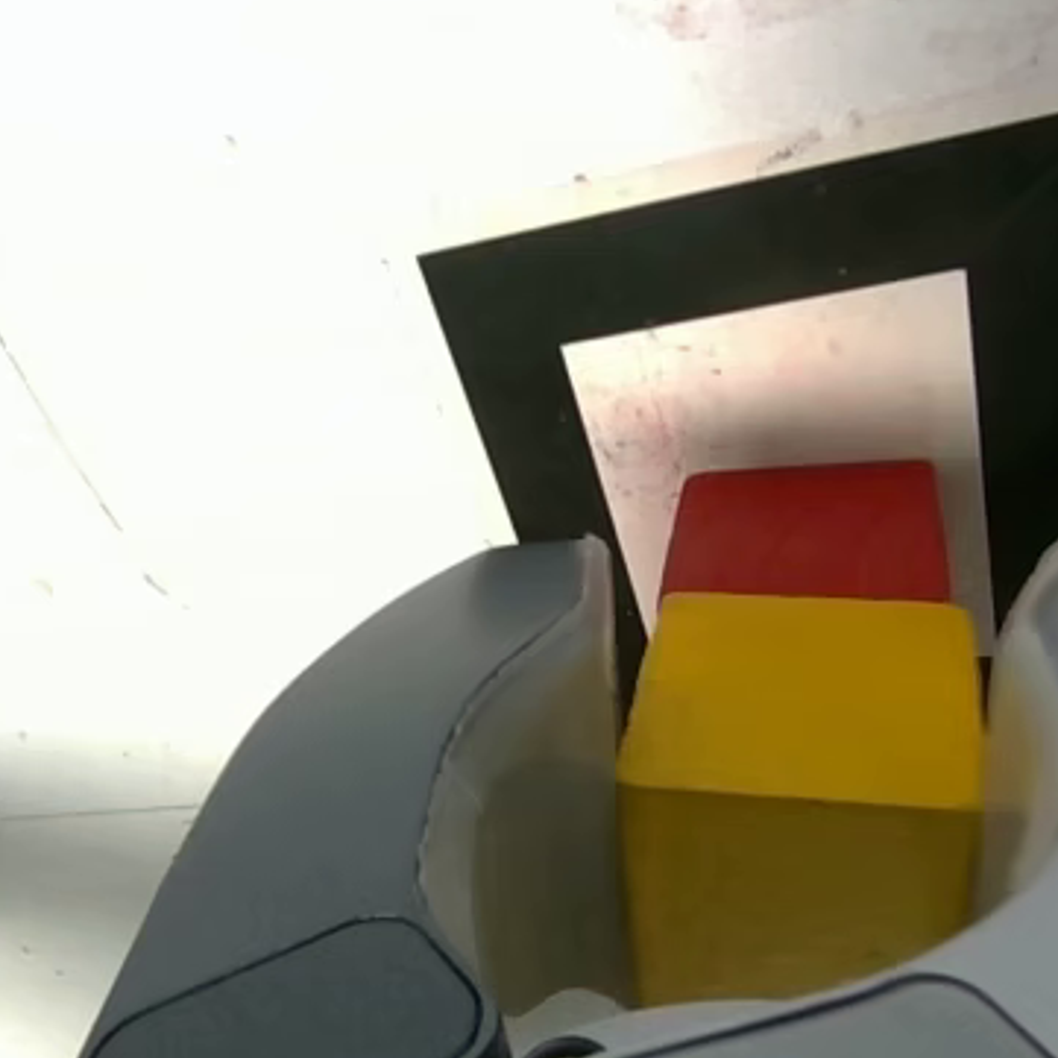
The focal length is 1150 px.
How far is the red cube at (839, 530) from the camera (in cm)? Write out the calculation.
True size ≈ 3.9 cm
Opposite edges: (676, 527), (943, 533)
Apparent size = √((943 - 676)² + (533 - 527)²) = 267 px
Depth = focal length × true size / apparent size = 1150 × 3.9 / 267 = 16.8 cm
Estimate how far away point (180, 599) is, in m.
0.23
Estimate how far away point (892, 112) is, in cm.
15.1
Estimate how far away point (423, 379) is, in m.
0.19
